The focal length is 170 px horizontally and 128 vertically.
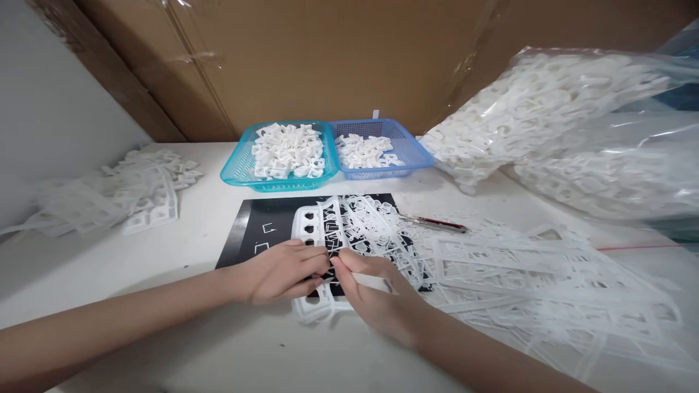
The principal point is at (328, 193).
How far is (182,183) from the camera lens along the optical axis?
1.216 feet

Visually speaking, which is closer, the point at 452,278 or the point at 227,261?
the point at 452,278

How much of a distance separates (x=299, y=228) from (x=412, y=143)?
350 millimetres

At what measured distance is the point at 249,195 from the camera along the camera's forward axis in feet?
1.17

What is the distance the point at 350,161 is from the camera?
14.89 inches

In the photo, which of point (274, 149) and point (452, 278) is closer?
point (452, 278)

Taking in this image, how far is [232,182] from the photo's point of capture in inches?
11.58

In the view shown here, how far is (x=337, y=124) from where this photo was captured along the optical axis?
0.47m

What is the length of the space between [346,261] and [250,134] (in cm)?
42.3

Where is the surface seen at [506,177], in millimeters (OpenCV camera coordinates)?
(382, -45, 366)

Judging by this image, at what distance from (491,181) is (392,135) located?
26.3 centimetres

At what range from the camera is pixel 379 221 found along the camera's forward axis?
28.9 centimetres

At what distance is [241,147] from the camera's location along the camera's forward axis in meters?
0.37

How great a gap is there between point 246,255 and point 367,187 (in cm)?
27.2

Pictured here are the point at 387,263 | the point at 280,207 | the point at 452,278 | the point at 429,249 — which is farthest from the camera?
the point at 280,207

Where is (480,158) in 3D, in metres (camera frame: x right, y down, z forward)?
(0.270, -0.082, 0.303)

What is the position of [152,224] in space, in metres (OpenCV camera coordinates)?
(-0.317, 0.075, 0.307)

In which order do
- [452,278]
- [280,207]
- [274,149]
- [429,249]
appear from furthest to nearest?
[274,149]
[280,207]
[429,249]
[452,278]

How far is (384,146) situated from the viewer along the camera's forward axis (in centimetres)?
44.0

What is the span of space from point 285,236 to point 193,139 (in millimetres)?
506

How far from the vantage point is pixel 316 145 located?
1.358 ft

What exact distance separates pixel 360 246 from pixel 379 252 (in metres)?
0.03

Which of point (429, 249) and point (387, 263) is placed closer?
point (387, 263)
